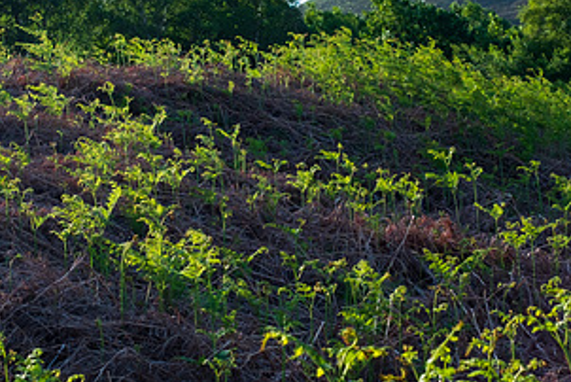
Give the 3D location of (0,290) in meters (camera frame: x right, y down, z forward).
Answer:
(-1.41, 0.49, 3.27)

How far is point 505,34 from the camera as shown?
2378 centimetres

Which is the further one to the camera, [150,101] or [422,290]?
[150,101]

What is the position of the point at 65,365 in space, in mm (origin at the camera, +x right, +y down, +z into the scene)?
(-948, 753, 2891)

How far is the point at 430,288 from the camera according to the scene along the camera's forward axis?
15.1 feet

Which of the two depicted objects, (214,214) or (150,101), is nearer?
(214,214)

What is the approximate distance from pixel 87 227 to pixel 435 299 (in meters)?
1.96

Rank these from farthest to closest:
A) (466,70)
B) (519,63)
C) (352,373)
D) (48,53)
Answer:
1. (519,63)
2. (466,70)
3. (48,53)
4. (352,373)

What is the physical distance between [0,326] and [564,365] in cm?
283

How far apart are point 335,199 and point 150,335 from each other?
2898 millimetres

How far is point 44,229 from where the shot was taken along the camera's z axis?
4.22 m

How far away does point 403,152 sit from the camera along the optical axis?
7386 millimetres

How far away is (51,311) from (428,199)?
409 centimetres

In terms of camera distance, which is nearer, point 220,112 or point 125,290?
point 125,290

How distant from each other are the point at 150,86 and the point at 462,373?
210 inches

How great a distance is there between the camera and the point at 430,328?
364 centimetres

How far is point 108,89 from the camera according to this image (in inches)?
275

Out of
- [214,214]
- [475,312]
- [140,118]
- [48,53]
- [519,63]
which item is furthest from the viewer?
[519,63]

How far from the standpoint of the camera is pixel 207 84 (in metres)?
7.97

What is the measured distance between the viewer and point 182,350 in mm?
3235

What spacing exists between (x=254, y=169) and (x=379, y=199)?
3.73 feet

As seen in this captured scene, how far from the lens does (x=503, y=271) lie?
4852mm

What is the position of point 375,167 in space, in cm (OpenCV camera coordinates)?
(86, -24, 689)
